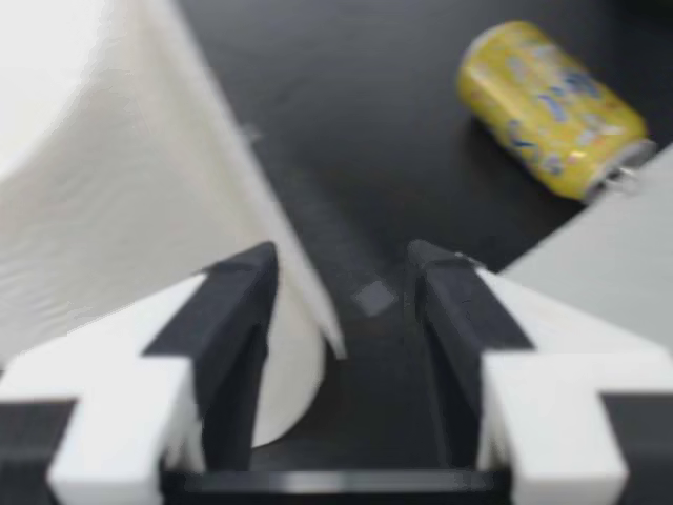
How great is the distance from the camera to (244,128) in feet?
1.640

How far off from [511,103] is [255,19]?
248mm

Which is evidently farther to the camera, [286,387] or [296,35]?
[296,35]

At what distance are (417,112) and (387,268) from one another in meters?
0.127

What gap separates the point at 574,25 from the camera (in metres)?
0.493

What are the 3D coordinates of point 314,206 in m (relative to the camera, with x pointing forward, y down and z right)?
(0.457, -0.038, -0.013)

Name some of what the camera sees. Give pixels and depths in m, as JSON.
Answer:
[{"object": "sheet", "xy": [620, 242], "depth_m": 0.407}]

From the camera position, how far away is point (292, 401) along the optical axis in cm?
38.5

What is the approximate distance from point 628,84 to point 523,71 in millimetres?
101

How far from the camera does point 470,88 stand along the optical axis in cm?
42.9

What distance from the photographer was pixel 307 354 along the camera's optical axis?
38.8 centimetres

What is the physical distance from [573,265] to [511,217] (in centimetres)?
5.2

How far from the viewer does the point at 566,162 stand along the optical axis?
39.4 centimetres

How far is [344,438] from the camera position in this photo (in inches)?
15.25

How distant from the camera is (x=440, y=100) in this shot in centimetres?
48.3

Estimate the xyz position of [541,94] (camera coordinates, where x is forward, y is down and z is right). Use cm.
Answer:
(40.3, -10.1, 12.5)
